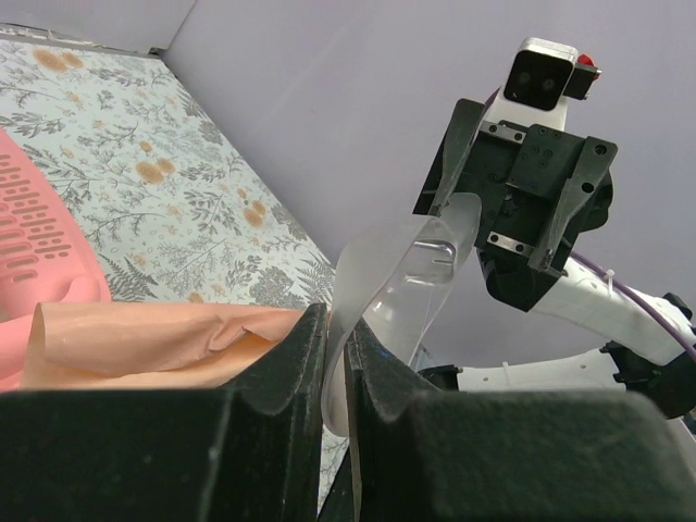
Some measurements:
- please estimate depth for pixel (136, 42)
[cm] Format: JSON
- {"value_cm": 78.2}
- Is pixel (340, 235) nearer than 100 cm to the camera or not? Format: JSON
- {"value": true}
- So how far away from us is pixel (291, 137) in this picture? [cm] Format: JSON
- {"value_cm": 82.7}
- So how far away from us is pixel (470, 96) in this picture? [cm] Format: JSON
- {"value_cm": 70.4}
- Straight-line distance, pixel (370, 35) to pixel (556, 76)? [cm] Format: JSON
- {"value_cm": 49.8}
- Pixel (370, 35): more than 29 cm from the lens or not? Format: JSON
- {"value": true}
